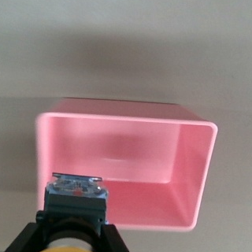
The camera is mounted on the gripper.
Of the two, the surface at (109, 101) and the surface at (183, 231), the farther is the surface at (183, 231).
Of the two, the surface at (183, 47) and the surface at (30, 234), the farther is the surface at (183, 47).
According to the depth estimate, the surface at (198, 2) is 28.4 cm from the camera.
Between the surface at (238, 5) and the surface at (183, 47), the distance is 6.0 cm.
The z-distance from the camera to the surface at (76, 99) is 29.8 cm.
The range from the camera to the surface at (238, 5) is 28.9 cm.
